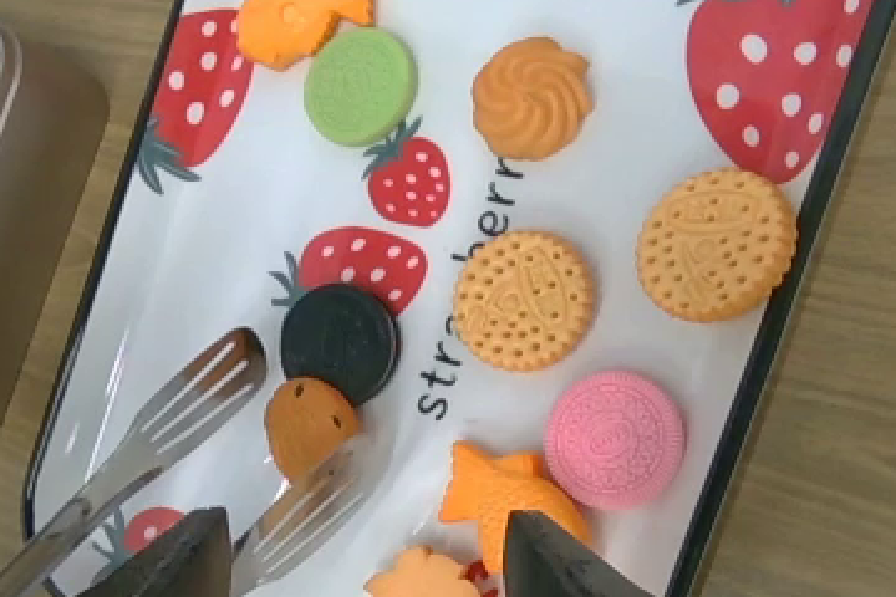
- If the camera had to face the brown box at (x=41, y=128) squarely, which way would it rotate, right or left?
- left
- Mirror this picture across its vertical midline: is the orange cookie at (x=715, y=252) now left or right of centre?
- left
